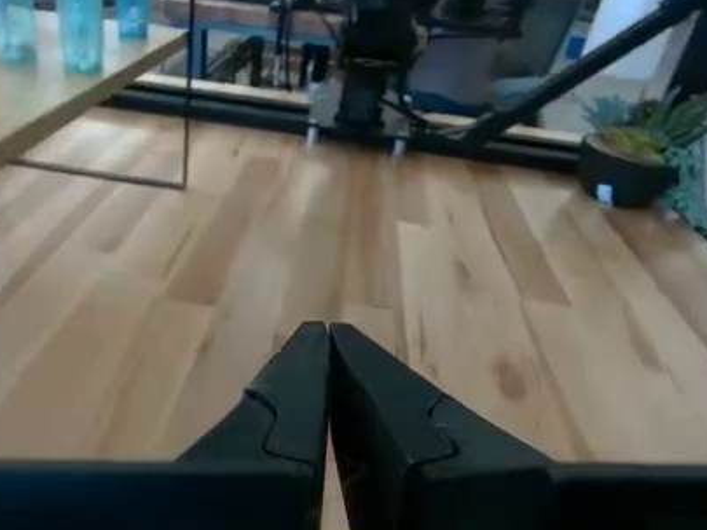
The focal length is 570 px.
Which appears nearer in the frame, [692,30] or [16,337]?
[16,337]

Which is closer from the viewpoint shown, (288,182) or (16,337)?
(16,337)

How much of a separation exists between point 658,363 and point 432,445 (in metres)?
0.402

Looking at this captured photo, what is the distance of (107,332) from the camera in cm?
33.5

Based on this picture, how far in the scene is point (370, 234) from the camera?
0.504 meters

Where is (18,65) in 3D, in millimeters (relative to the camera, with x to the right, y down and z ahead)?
(-194, -116, 302)

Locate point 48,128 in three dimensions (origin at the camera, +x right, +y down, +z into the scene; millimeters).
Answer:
(-146, -66, 253)

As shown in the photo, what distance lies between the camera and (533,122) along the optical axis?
0.805 metres

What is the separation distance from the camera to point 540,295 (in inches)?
18.22

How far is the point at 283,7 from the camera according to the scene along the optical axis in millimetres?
1567

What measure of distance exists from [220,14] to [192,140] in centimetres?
113.5

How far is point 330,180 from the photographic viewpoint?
23.36 inches

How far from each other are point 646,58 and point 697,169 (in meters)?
0.144

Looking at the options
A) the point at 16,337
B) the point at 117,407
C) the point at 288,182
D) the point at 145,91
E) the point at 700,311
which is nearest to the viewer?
the point at 117,407

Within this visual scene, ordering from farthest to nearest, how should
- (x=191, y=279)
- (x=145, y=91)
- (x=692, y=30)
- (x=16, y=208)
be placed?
1. (x=145, y=91)
2. (x=692, y=30)
3. (x=16, y=208)
4. (x=191, y=279)

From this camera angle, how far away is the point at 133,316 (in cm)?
35.3

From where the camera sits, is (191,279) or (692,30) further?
(692,30)

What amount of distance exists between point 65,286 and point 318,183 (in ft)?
0.933

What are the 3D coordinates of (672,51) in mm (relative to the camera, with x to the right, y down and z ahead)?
(338, -229, 639)

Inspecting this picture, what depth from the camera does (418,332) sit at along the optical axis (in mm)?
393

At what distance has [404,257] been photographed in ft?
1.572

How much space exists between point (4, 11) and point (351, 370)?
32.8cm

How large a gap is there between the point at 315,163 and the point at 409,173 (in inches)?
4.16
